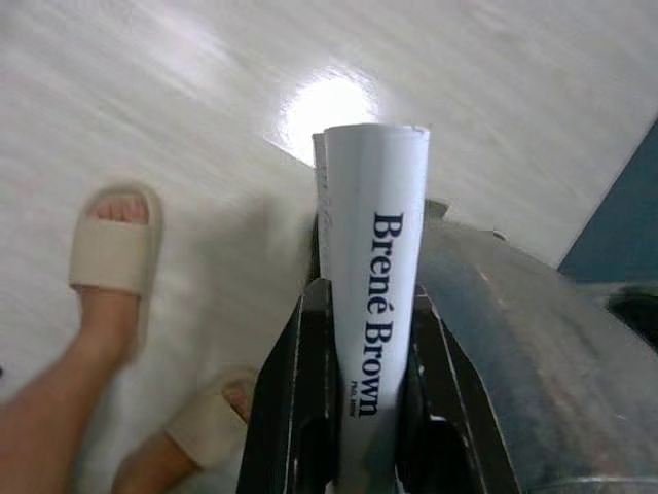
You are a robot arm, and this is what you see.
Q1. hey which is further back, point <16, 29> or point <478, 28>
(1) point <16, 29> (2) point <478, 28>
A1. (2)

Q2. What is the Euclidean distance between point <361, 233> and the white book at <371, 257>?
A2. 0.004 metres.

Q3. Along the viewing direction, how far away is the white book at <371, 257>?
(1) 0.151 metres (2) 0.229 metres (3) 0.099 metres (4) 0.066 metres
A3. (4)

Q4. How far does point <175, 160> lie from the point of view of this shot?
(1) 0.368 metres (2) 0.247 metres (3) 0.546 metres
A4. (3)

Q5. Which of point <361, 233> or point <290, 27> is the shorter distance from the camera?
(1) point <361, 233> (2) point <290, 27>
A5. (1)

